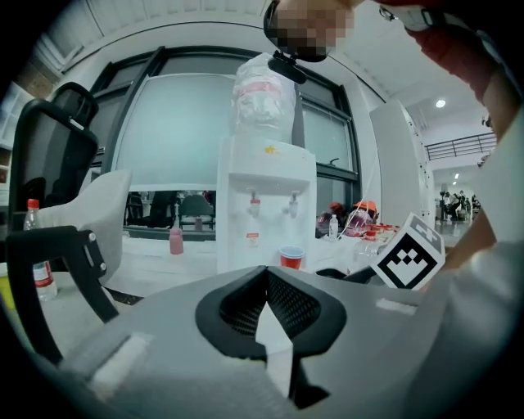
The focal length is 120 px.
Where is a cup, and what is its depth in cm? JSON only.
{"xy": [295, 255], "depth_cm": 32.6}
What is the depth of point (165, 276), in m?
0.421
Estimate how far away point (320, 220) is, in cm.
149.0
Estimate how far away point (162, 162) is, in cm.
79.6
